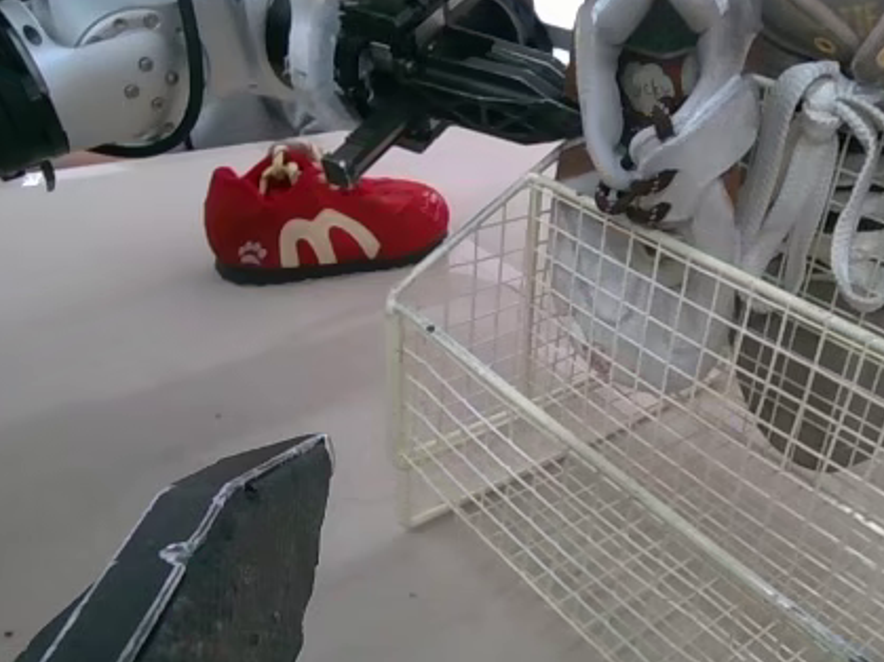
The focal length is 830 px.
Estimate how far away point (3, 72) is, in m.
0.302
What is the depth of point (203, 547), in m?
0.069
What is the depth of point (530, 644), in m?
0.306
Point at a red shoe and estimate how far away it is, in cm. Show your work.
Position in the image: (281, 226)
Edge pixels: (204, 224), (439, 194)
Span in pixels = √((439 - 204)² + (224 - 194)²) = 237 px
True span ≈ 14.6 cm
Distance = focal length × true span / span in pixels = 830 × 14.6 / 237 = 51.1 cm
